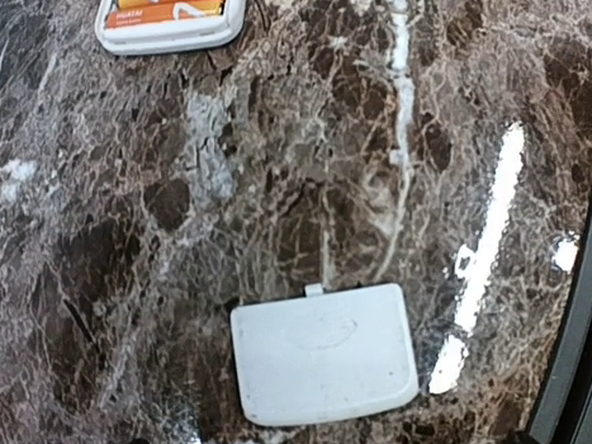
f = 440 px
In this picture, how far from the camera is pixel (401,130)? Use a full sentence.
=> In this image, the depth of pixel (401,130) is roughly 13.1 centimetres.
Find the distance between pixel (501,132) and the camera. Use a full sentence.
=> From the lens, pixel (501,132) is about 12.9 centimetres away.
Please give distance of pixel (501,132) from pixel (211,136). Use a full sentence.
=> Measured in 3D, the distance from pixel (501,132) to pixel (211,136) is 9.4 centimetres.
